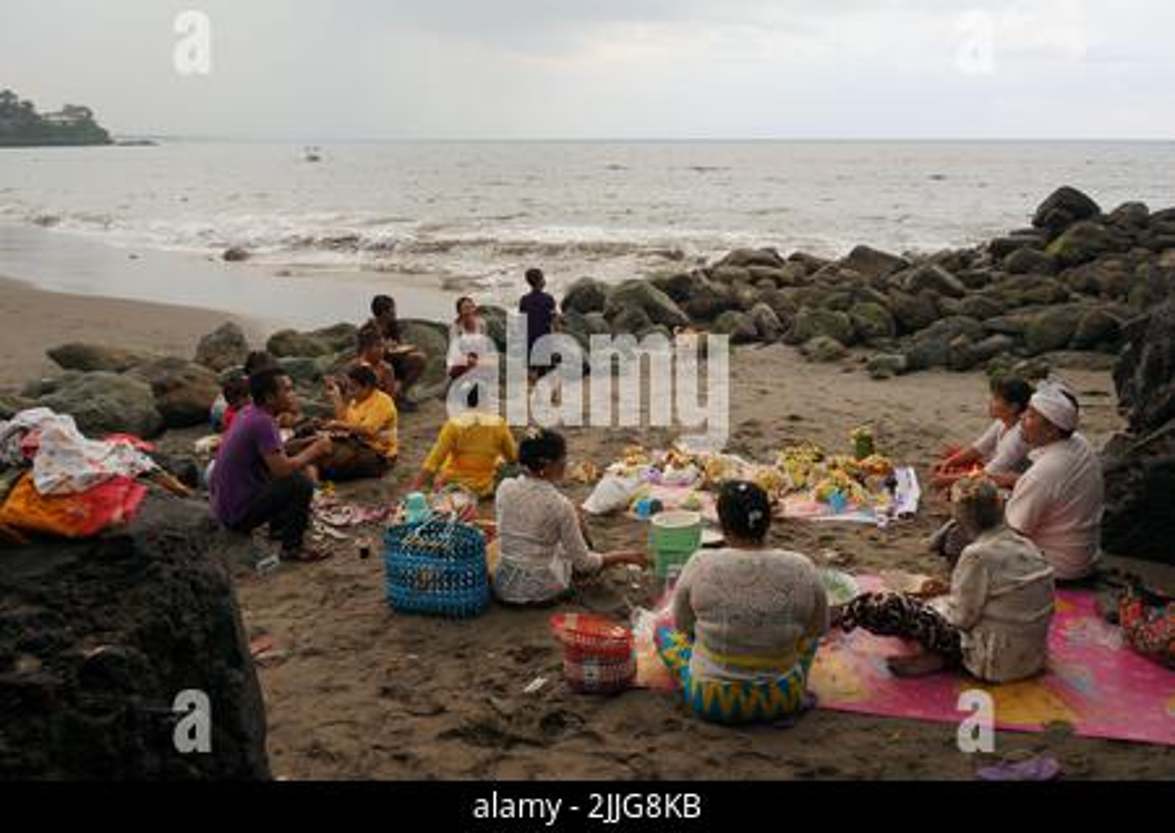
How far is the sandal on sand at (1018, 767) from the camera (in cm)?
450.0
